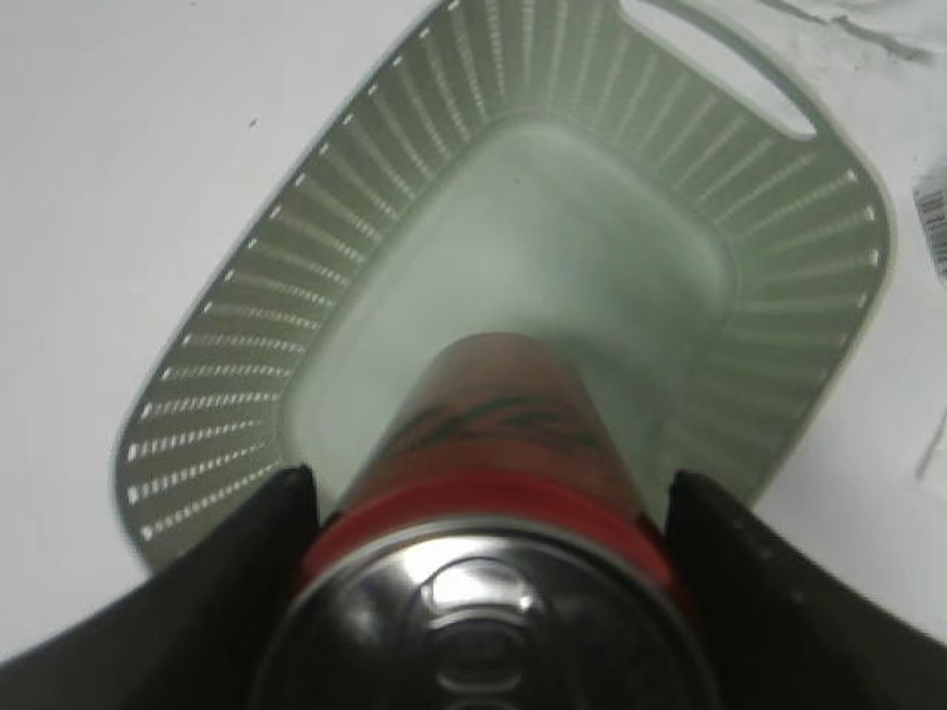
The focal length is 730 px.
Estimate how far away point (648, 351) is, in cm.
27.6
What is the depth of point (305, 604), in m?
0.082
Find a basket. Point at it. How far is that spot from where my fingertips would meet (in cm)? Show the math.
Where the fingertips would meet: at (487, 522), depth ~ 12.0 cm
Basket: at (534, 173), depth ~ 28.2 cm
Forward = object depth - fingertip depth = 28.2 - 12.0 = 16.2 cm
Right of the fingertips ~ 2.1 cm
Down from the fingertips ~ -9.3 cm
Straight-line distance = sqrt(forward**2 + right**2 + down**2) = sqrt(16.2**2 + 2.1**2 + (-9.3)**2) = 18.8 cm
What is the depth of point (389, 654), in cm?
8.1
